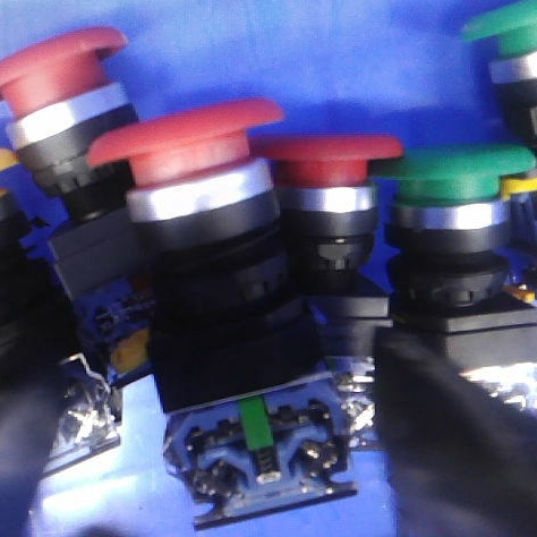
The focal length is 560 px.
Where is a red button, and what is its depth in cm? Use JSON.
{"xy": [57, 69], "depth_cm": 11.5}
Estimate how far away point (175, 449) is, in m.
0.106
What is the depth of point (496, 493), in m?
0.070
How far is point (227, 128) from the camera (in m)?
0.094
